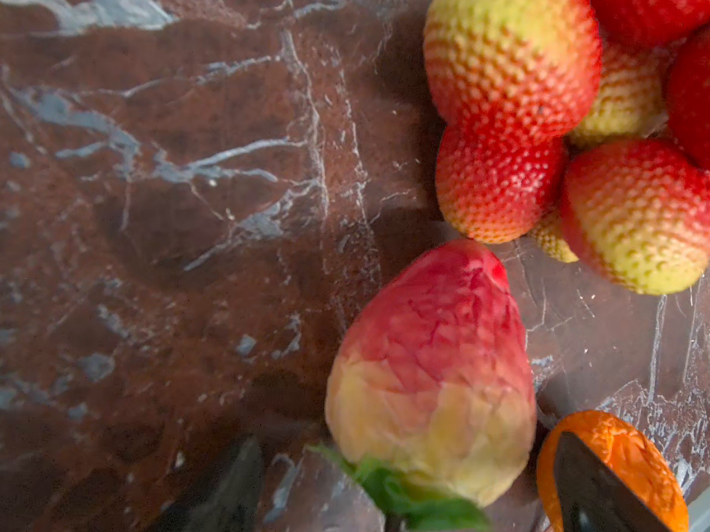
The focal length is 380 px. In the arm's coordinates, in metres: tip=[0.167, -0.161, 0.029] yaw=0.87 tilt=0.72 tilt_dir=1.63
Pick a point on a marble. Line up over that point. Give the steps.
Marble: at (157, 125)
Going straight down, the gripper lands at: (404, 457)
Error right in the picture ~ -0.052 m
Error up in the picture ~ 0.075 m
Picture right, in the arm's axes = (cos(yaw), sin(yaw)) = (cos(0.87), sin(0.87)) = (0.645, 0.764)
Picture up, in the arm's axes = (-sin(yaw), cos(yaw)) = (-0.764, 0.645)
Move = error right * picture right + error up * picture up = -0.052 * (0.645, 0.764) + 0.075 * (-0.764, 0.645) = (-0.091, 0.009) m
New position = tip + move = (0.167, -0.161) + (-0.091, 0.009) = (0.076, -0.152) m
Length of the move = sqrt((-0.091)**2 + 0.009**2) = 0.091 m
Lined up before moving (within 0.02 m)? 0.091 >= 0.02, so no
